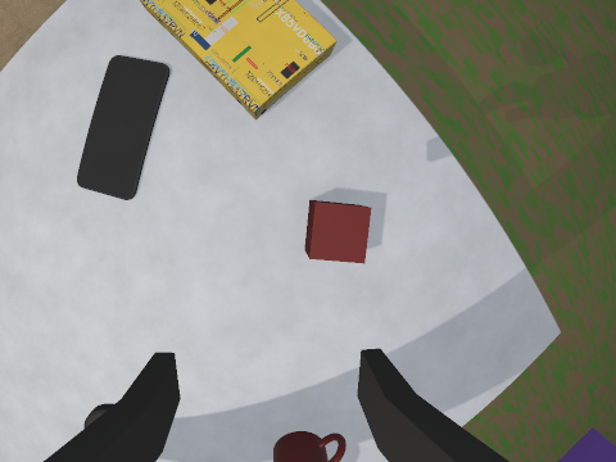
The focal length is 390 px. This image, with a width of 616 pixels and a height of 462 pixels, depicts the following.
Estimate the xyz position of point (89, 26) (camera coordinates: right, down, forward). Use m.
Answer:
(-0.263, -0.253, 0.377)

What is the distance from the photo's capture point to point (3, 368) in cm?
41.3

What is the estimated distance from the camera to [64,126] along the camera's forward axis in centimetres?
38.9

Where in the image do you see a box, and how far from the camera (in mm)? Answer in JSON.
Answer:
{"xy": [248, 44], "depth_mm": 354}

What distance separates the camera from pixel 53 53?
1.232 feet

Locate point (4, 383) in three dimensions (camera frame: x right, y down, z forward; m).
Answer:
(-0.440, 0.226, 0.416)

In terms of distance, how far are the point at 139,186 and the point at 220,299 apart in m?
0.16

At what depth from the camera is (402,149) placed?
1.414ft

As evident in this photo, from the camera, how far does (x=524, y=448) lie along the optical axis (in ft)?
4.60

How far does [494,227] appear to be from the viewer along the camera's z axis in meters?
0.45

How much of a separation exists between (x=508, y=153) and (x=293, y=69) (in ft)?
3.72

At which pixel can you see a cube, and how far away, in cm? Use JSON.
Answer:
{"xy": [338, 231], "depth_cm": 37.8}

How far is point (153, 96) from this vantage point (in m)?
0.39

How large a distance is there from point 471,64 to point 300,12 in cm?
106.6

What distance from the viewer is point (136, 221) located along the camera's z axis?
16.20 inches

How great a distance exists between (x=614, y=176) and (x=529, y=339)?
1335 mm

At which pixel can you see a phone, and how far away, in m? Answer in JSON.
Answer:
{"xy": [122, 126], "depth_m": 0.390}
